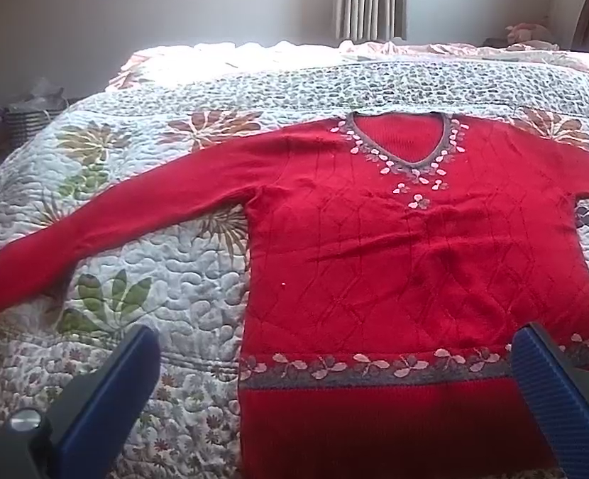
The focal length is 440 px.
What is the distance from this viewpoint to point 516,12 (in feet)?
6.509

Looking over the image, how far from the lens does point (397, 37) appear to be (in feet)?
6.591

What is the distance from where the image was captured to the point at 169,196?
559mm

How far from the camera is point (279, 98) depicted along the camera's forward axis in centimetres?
77.4

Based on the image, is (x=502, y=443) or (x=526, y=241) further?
(x=526, y=241)

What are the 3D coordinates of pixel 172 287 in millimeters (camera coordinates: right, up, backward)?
(-139, -56, -480)

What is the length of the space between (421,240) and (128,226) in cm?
35.7

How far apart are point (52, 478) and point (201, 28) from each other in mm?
2426

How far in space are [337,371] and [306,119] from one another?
1.515 ft

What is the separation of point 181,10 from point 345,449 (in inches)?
90.97

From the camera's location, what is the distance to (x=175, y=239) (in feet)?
1.710

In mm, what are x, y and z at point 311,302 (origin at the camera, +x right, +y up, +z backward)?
(18, -66, -455)

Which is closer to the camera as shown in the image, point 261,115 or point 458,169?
point 458,169

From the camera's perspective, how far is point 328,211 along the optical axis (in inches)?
21.36

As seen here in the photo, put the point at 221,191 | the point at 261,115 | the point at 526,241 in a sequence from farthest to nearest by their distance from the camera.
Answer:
the point at 261,115 → the point at 221,191 → the point at 526,241

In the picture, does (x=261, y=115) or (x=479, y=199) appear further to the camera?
(x=261, y=115)

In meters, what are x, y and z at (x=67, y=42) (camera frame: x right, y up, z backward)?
(-1.363, 1.111, -2.119)

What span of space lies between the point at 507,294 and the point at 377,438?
0.673 feet

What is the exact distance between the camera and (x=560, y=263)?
440 mm

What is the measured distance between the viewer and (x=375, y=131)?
26.19 inches

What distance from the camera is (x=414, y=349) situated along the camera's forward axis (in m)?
0.406

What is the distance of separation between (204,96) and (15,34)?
218.0cm

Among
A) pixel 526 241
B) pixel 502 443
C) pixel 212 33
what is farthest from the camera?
pixel 212 33
